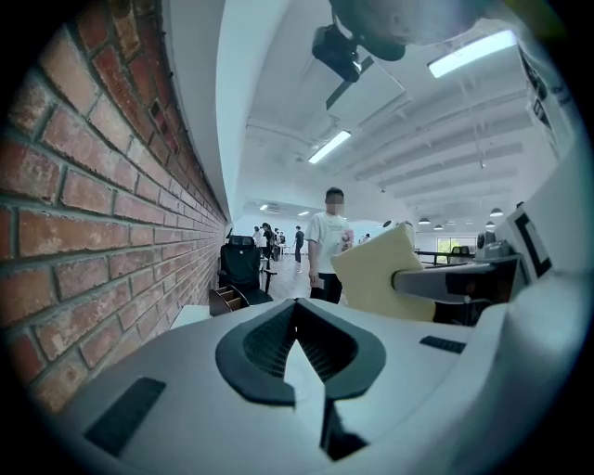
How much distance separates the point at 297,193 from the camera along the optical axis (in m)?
3.541

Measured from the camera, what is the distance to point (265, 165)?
3067mm

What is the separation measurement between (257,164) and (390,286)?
3474mm

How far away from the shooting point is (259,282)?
1.666 m

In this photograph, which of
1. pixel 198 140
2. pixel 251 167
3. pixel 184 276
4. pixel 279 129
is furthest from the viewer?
pixel 251 167

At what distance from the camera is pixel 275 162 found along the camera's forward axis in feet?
10.341

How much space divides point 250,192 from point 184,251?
277.4 centimetres

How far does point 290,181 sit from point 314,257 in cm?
269.0

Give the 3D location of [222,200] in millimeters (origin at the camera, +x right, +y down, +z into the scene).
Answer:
(-666, -316, 1153)

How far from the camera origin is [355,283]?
0.174 metres

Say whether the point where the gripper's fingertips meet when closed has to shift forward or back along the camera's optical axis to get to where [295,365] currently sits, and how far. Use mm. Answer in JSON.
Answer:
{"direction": "forward", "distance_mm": 208}

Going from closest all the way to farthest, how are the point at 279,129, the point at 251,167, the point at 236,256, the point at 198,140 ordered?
the point at 198,140, the point at 236,256, the point at 279,129, the point at 251,167

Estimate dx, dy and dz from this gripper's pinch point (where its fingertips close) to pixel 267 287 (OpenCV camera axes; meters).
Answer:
(-0.340, 0.545, 1.443)

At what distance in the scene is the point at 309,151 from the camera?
250.9cm

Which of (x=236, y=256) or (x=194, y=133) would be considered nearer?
(x=194, y=133)

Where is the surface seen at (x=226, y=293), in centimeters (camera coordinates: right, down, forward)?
(-28.9, 24.2, 52.3)

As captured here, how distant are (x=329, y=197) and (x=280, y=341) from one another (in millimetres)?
1448

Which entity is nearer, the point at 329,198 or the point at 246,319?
the point at 246,319

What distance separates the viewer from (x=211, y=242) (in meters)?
1.228

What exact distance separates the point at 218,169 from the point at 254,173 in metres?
2.732

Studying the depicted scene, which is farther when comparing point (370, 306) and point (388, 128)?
point (388, 128)

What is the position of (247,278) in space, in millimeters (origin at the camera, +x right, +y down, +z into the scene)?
(-569, 501, 1537)

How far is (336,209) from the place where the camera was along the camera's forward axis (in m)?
1.388

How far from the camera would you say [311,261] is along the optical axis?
1261 millimetres

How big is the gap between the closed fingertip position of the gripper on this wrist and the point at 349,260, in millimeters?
93

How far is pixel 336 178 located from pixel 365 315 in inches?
173.64

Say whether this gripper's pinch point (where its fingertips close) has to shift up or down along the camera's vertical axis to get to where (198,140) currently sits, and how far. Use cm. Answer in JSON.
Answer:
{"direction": "up", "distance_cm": 38.5}
